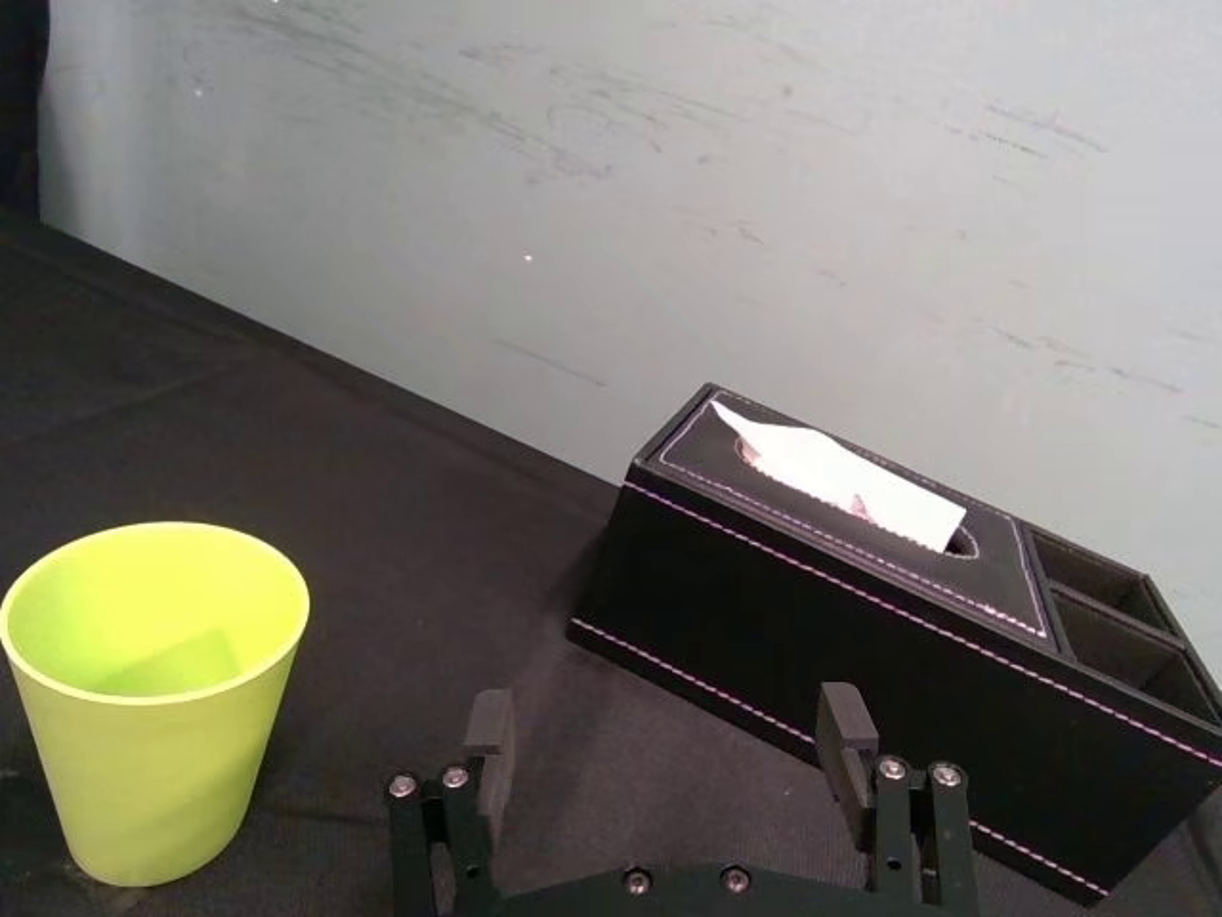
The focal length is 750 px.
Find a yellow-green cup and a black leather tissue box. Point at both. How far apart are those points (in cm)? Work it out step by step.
Yellow-green cup: at (149, 635), depth ≈ 20.8 cm
Black leather tissue box: at (1012, 654), depth ≈ 27.2 cm
Offset in the image plane ≈ 27.5 cm
Depth offset = 27.2 - 20.8 = 6.4 cm
Distance = √(offset in the image plane² + depth offset²) = √(27.5² + 6.4²) = 28.2 cm
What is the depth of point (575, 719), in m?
0.30
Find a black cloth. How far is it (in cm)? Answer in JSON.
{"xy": [440, 539], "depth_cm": 37.5}
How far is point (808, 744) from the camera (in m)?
0.32
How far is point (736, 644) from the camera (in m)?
0.31
